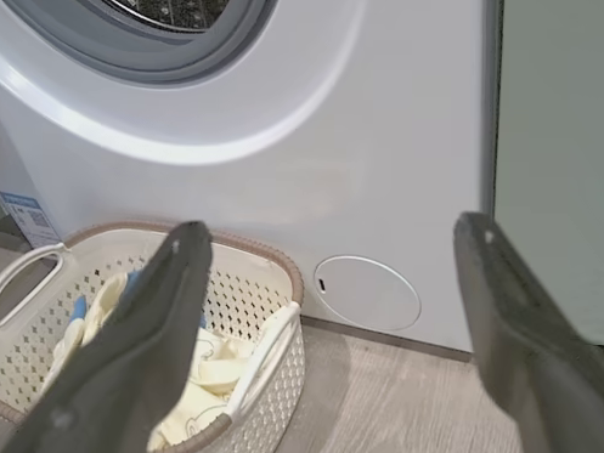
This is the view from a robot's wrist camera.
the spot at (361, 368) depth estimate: 25.1 inches
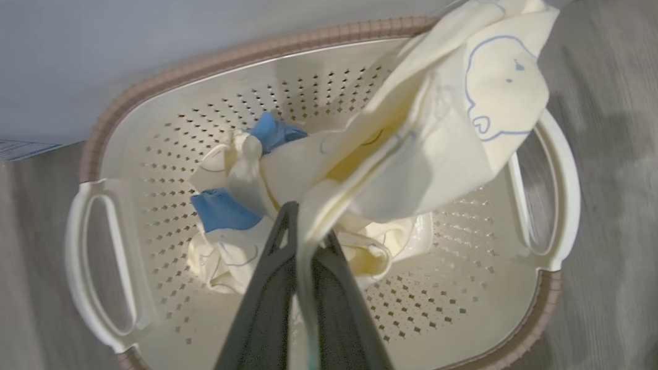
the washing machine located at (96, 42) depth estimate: 5.9 inches
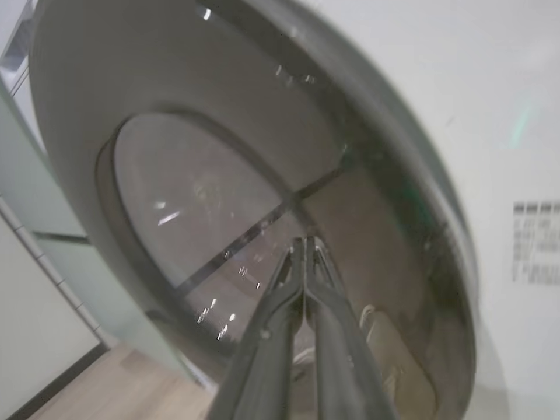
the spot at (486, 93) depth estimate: 4.2 inches
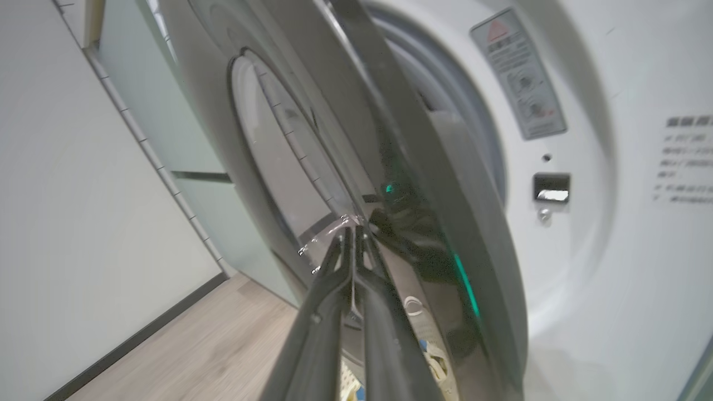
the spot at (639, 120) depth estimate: 4.6 inches
